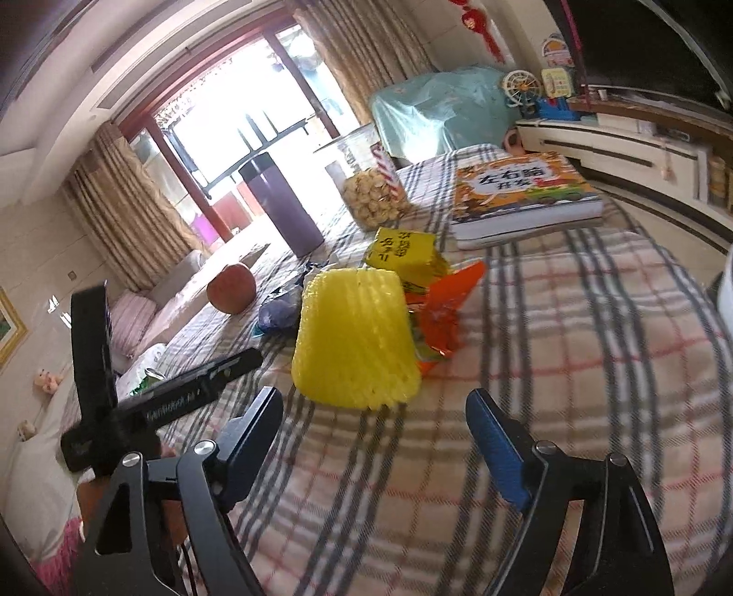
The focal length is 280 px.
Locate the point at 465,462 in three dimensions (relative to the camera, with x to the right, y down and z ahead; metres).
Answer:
(0.050, 0.078, 0.130)

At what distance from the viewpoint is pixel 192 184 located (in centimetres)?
194.9

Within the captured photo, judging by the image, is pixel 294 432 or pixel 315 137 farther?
pixel 315 137

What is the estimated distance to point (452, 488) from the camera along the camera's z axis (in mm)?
123

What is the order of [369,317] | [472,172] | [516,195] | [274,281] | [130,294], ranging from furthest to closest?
[130,294] > [274,281] > [472,172] > [516,195] > [369,317]

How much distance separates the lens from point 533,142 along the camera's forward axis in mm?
1244

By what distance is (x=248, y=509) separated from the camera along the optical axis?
0.544ft

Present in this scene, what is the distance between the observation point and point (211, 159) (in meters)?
2.876

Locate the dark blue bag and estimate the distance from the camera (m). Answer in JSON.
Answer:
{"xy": [277, 314], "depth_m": 0.269}

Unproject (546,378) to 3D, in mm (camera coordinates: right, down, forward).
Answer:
(100, 36, 136)

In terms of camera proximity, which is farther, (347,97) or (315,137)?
(315,137)

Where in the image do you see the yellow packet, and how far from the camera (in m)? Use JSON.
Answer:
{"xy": [406, 252], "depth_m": 0.198}

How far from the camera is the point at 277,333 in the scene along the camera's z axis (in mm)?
310

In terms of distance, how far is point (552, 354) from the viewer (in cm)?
14.1

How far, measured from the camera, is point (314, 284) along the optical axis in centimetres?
15.3

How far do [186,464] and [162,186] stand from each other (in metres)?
3.043

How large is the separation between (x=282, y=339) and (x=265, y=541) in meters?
0.208

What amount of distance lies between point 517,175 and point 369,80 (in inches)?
92.15

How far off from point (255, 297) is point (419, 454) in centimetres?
41.2

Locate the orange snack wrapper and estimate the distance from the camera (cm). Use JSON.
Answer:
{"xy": [442, 307], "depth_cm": 17.0}
